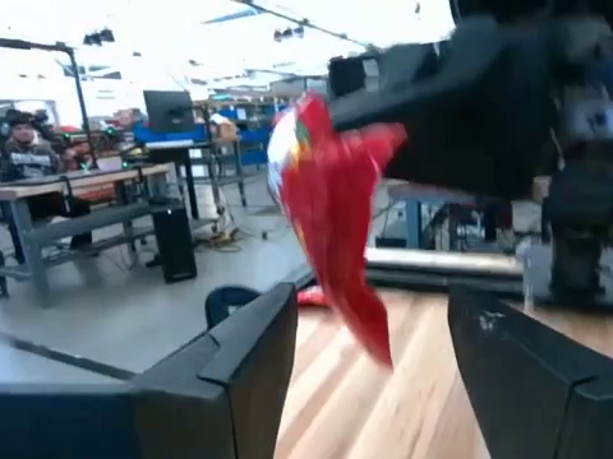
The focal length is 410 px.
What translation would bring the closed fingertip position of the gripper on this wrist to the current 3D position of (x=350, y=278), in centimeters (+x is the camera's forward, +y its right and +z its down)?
(0.1, -0.7, -0.7)

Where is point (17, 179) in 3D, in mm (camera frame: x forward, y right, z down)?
(3296, -2183, -381)

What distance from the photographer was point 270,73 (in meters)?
5.326

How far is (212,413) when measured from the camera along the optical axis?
4.9cm

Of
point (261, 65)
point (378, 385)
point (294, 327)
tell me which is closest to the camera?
point (294, 327)

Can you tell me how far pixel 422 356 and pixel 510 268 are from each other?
0.259 metres

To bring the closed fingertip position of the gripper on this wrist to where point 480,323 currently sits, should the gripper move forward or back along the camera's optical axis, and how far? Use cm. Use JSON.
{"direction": "back", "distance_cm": 2.8}

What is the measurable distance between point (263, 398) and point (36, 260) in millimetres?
3625

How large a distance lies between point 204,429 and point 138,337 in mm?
2716

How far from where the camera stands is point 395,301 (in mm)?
572

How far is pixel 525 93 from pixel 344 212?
7.8cm

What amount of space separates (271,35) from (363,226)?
562.0 cm

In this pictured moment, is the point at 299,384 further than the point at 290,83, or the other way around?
the point at 290,83

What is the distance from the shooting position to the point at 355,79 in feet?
0.736

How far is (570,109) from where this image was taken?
0.436ft

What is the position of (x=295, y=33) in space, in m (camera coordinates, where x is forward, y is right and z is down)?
(5.149, -0.126, -2.425)

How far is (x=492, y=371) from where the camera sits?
7.7 cm

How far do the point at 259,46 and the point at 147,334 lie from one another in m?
3.979

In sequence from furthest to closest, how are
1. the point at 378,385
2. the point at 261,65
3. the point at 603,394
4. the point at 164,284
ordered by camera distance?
the point at 261,65 → the point at 164,284 → the point at 378,385 → the point at 603,394

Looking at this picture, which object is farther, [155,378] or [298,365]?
[298,365]

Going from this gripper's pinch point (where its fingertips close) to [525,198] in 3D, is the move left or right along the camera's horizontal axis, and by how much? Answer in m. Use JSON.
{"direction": "right", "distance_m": 0.057}

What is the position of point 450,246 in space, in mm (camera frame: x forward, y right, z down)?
(2479, 884, 106)

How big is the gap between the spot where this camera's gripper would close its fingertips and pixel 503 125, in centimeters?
7.8

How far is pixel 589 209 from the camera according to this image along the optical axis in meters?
0.446

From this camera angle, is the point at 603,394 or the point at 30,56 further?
the point at 30,56

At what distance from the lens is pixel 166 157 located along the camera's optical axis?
427.2cm

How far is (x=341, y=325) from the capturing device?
0.522m
